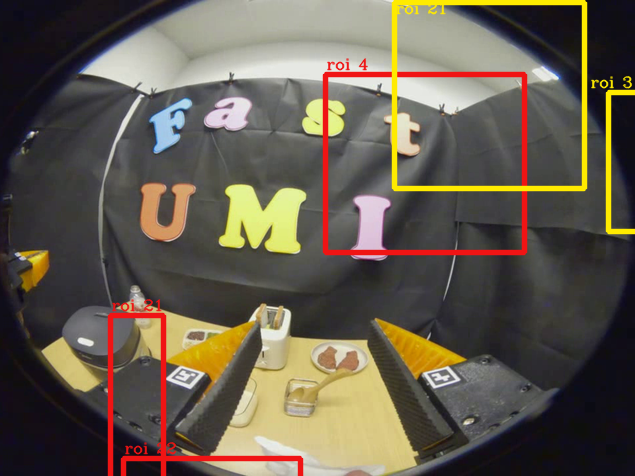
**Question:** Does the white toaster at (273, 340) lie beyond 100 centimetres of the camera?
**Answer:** no

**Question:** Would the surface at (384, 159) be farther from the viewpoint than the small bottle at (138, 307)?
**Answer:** yes

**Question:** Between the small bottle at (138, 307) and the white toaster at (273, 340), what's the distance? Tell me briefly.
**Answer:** 53.7 centimetres or so.

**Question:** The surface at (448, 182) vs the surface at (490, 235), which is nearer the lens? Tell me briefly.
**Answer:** The nearer one is the surface at (490, 235).

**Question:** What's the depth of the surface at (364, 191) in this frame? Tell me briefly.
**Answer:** Around 90.2 centimetres.

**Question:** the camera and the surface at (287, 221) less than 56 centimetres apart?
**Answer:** no

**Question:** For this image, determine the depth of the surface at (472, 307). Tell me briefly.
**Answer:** Its depth is about 71.3 centimetres.

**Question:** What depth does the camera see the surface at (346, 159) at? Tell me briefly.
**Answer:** That's 89.8 centimetres.

